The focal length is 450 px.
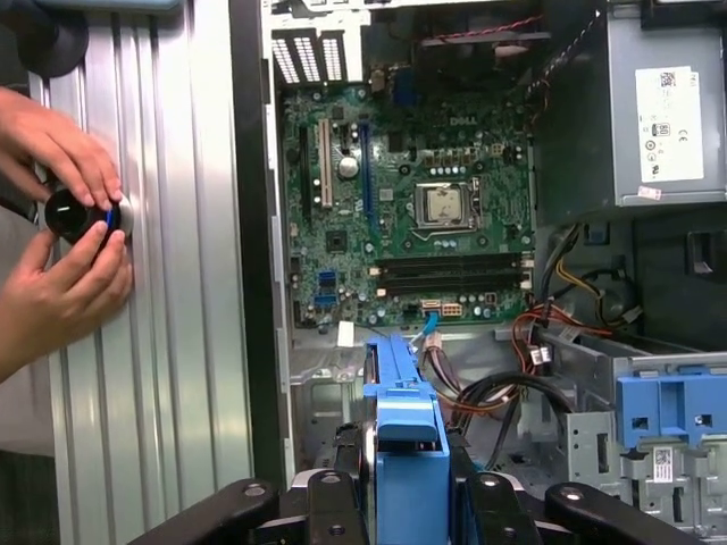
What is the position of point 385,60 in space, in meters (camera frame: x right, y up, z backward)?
(0.020, 0.198, -0.407)

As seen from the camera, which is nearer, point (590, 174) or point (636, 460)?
point (636, 460)

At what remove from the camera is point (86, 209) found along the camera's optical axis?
43.4cm

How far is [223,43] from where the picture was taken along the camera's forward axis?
0.472 metres

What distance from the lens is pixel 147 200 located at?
48.0 centimetres

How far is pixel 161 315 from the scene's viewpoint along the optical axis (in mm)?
481

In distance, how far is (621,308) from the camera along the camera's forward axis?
456 mm

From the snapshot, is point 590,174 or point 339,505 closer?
point 339,505

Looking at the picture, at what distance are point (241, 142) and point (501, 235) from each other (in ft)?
0.902

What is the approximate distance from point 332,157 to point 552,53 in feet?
0.722

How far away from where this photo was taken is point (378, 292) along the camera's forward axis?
0.436m

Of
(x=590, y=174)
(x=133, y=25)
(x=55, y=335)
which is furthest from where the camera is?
(x=133, y=25)

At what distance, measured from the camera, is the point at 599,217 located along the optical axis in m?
0.393

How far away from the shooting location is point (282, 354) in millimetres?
308

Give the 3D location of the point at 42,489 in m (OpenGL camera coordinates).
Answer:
(-0.943, -0.622, -1.305)

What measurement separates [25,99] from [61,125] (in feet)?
0.151

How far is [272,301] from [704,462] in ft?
1.036

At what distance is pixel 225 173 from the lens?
0.477 metres

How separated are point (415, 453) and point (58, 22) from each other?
0.569 m

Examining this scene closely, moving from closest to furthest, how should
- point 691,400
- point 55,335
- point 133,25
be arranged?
point 691,400, point 55,335, point 133,25

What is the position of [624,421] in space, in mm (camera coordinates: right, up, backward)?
(177, -97, -301)

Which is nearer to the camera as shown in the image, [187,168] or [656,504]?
[656,504]

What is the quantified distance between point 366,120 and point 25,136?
12.53 inches
